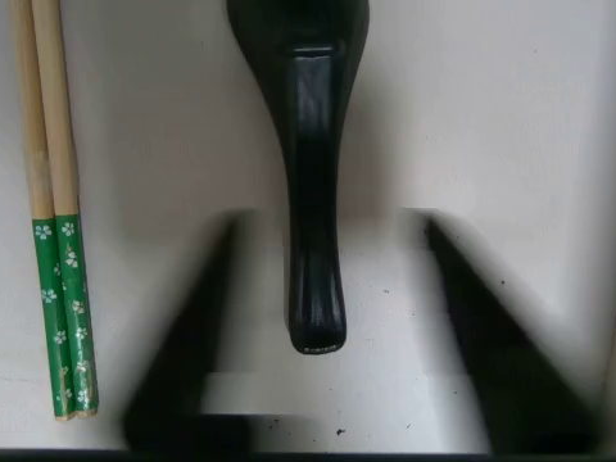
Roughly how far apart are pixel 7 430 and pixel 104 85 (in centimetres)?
14.1

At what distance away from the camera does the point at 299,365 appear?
0.568 feet

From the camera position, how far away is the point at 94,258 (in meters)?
0.160

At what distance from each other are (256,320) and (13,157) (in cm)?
10.8

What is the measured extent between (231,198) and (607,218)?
15.8 cm

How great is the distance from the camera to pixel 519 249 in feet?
0.574

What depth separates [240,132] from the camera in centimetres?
15.3

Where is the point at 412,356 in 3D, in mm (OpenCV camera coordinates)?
(44, 53, 177)

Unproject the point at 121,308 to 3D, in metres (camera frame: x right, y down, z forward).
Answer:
(-0.074, 0.031, 0.164)

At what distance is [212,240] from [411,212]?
0.078 m

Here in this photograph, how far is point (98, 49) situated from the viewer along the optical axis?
14.4 centimetres

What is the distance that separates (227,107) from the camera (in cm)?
15.1

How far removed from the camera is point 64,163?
0.146m

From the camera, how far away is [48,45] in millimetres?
139

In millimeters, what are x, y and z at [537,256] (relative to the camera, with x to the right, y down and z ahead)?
(96, 11, 177)

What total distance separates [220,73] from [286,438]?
150mm

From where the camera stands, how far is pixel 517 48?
15.7cm

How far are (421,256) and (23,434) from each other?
0.175m
